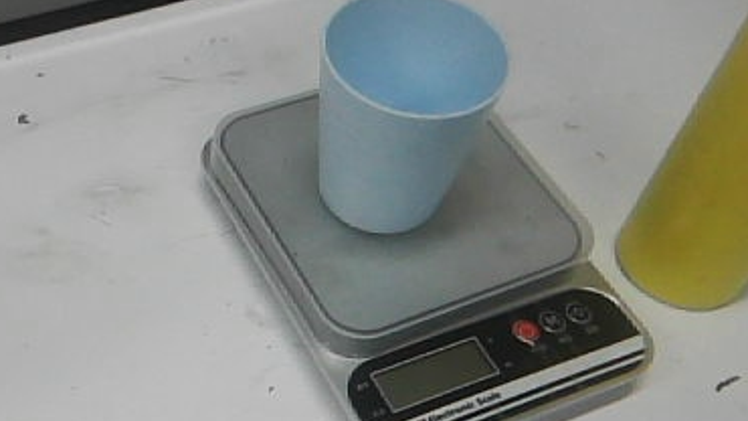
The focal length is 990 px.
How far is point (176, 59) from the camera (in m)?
0.57
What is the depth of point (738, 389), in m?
0.46
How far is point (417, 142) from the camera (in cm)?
39.0
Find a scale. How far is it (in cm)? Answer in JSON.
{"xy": [468, 330], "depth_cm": 44.2}
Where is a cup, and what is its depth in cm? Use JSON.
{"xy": [415, 61], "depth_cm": 43.1}
